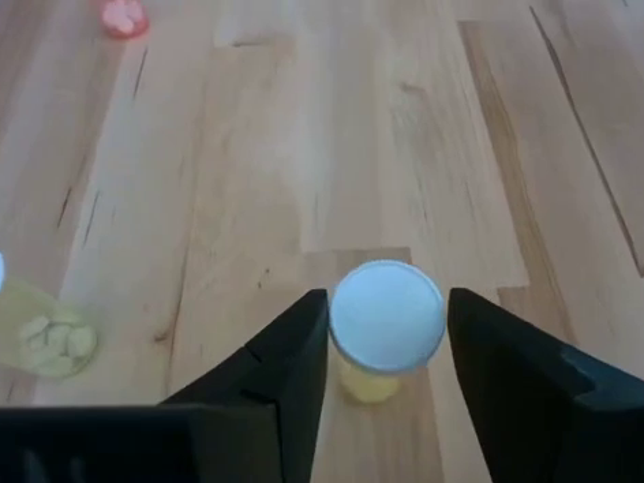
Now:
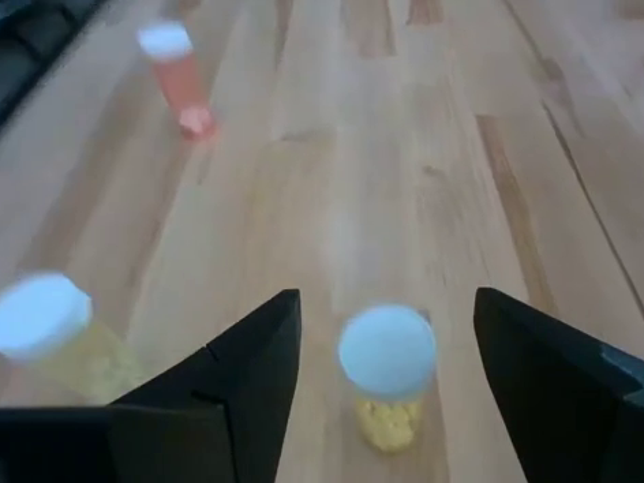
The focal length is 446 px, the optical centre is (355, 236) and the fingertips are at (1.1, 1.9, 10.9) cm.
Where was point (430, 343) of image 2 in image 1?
[436, 308]
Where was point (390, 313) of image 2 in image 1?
[386, 272]
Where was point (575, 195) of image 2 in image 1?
[564, 117]
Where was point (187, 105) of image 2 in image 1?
out of view
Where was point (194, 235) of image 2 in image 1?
[133, 163]
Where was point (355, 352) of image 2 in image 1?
[345, 323]
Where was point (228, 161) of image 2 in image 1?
[168, 70]
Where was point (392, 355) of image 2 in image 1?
[388, 326]
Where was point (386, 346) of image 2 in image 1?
[384, 315]
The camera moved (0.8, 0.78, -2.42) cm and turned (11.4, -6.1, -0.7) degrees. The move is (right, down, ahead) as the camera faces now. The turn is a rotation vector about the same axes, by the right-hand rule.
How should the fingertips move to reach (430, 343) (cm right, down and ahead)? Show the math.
Same point in image 1: (436, 308)
Lens distortion: small
With the camera's turn undone = (436, 308) rotated by (-11.4, 6.1, 0.7) degrees = (491, 408)
Parallax in y = 408 - 343 = 65 px
Pixels from centre = 408 - 236 = 172 px
Depth = (focal length · move down - pixels from centre · move ahead) / parallax = (446 · 0.78 - 172 · (-2.42)) / 65 = (347.88 - (-416.24)) / 65 = 764.12 / 65 = 11.8 cm
Right of the camera = (x - centre x) · depth / focal length = (430 - 355) · 11.8 / 446 = 2.0 cm
Down from the camera = (y - centre y) · depth / focal length = (343 - 236) · 11.8 / 446 = 2.8 cm
From the fingertips = (right, down, depth) - fingertips = (2.0, 2.8, 11.8) - (1.1, 1.9, 10.9) = (0.9, 0.9, 0.9) cm
Would closing now pinch that exact spot? maybe
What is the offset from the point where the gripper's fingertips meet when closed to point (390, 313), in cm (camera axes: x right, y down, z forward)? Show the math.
Same point in image 1: (386, 272)
Lens distortion: small
With the camera's turn undone = (386, 272) rotated by (-11.4, 6.1, 0.7) degrees = (435, 366)
Parallax in y = 366 - 313 = 53 px
Pixels from centre = 366 - 236 = 130 px
Depth = (focal length · move down - pixels from centre · move ahead) / parallax = (446 · 0.78 - 130 · (-2.42)) / 53 = (347.88 - (-314.6)) / 53 = 662.48 / 53 = 12.5 cm
Right of the camera = (x - centre x) · depth / focal length = (390 - 355) · 12.5 / 446 = 1.0 cm
Down from the camera = (y - centre y) · depth / focal length = (313 - 236) · 12.5 / 446 = 2.2 cm
From the fingertips = (right, down, depth) - fingertips = (1.0, 2.2, 12.5) - (1.1, 1.9, 10.9) = (-0.1, 0.3, 1.6) cm
Would closing now pinch that exact spot? maybe
